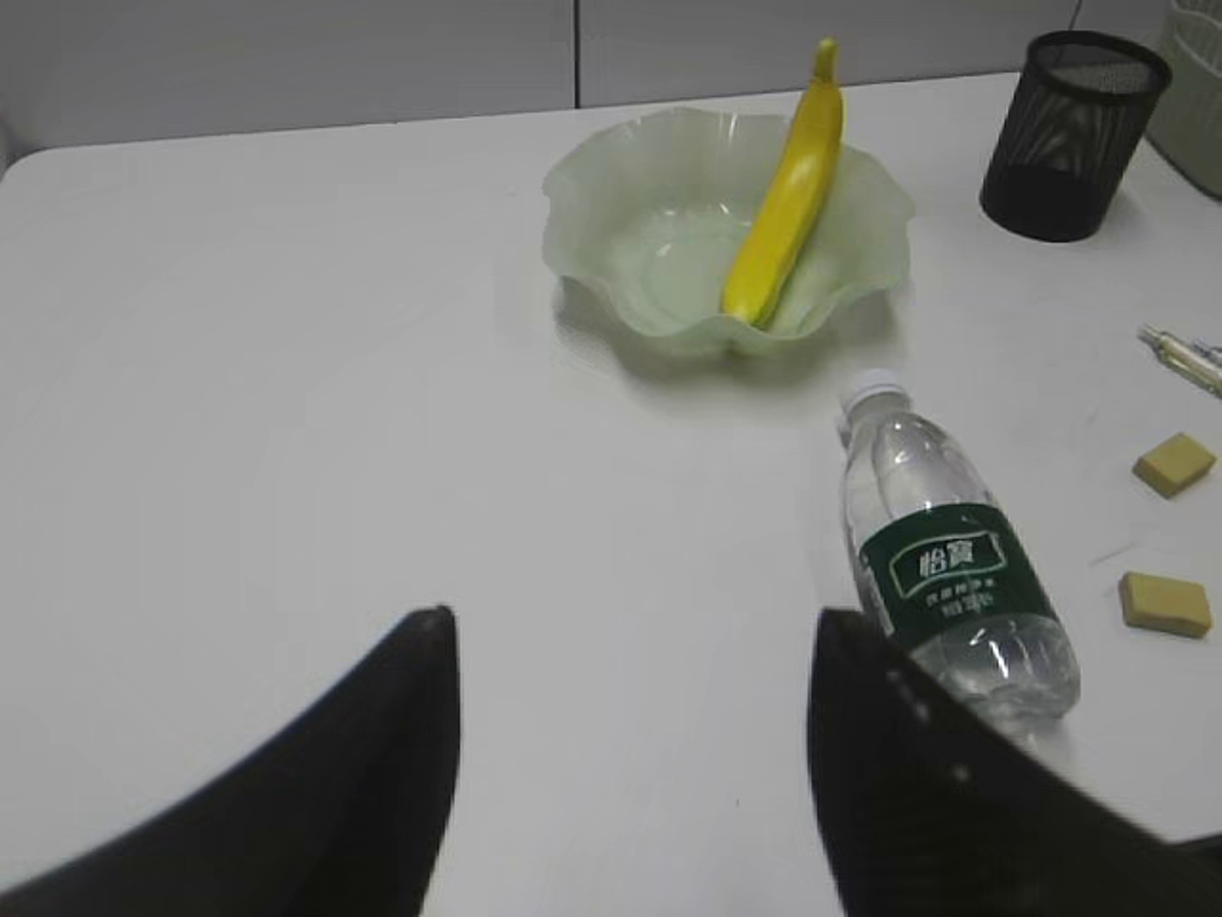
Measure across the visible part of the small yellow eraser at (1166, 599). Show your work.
True size ≈ 2.3 cm
Edges: (1161, 630), (1170, 579)
Apparent size = √((1170 - 1161)² + (630 - 579)²) = 52 px
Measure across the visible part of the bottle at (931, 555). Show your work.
True size ≈ 16.9 cm
Edges: (845, 394), (1022, 726)
Apparent size = √((1022 - 845)² + (726 - 394)²) = 376 px
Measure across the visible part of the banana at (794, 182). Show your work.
True size ≈ 3.1 cm
Edges: (776, 175), (826, 195)
Apparent size = √((826 - 776)² + (195 - 175)²) = 54 px
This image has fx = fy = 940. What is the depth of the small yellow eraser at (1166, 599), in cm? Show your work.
Distance from the camera = focal length · true size / apparent size = 940 · 2.3 / 52 = 41.6 cm
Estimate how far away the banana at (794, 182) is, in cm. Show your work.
Distance from the camera = focal length · true size / apparent size = 940 · 3.1 / 54 = 54.0 cm
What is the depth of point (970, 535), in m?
0.375
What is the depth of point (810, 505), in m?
0.450
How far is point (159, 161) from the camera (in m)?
0.648
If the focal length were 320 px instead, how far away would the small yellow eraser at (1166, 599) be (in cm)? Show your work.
Distance from the camera = focal length · true size / apparent size = 320 · 2.3 / 52 = 14.2 cm
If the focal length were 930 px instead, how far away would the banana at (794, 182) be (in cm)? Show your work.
Distance from the camera = focal length · true size / apparent size = 930 · 3.1 / 54 = 53.4 cm
